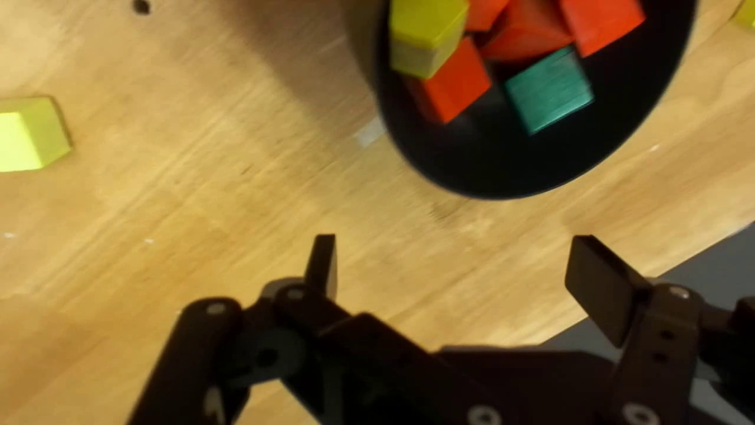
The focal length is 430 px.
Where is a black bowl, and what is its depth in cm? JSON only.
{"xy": [507, 172], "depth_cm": 27.7}
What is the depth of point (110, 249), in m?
0.319
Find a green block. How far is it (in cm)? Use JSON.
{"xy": [548, 88], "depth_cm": 26.3}
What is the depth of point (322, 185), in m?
0.318
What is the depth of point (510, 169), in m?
0.278
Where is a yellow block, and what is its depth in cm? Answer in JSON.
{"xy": [427, 29], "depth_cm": 20.5}
